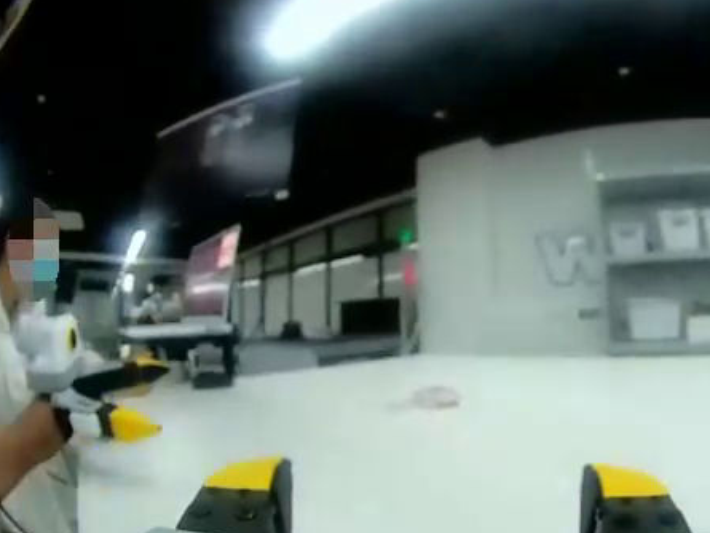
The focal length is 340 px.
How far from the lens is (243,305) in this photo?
5793 mm

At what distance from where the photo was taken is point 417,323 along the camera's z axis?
10.503 feet

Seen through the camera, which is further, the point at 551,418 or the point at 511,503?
the point at 551,418

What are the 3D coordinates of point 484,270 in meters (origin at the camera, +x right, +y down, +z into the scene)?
(1.185, 0.023, 2.950)

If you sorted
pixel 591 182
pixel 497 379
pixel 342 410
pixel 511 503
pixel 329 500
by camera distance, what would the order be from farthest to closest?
1. pixel 591 182
2. pixel 497 379
3. pixel 342 410
4. pixel 329 500
5. pixel 511 503

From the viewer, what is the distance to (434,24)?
198.9 cm

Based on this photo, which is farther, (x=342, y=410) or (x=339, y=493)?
(x=342, y=410)

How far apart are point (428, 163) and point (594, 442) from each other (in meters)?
3.602

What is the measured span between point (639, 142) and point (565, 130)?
75.5 centimetres

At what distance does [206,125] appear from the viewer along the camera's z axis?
2.957ft

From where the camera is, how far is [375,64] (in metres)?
2.478

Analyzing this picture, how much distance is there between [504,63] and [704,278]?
8.069 ft

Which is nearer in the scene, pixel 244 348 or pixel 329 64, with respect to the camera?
pixel 329 64

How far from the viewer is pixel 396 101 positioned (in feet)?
9.681

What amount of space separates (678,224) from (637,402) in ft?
6.525

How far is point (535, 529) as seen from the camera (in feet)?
0.468

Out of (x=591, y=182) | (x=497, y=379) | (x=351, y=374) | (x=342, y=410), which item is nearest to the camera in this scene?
(x=342, y=410)

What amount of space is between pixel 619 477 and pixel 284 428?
419mm

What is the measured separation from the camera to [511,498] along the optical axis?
0.189 metres

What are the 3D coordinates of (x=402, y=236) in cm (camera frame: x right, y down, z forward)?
(61.8, -38.8, 437.7)

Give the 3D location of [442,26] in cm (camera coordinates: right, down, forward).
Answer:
(51.6, -181.8, 199.1)

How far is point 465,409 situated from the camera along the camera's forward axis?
46.7 centimetres

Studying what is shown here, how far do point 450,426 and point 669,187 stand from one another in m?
2.694
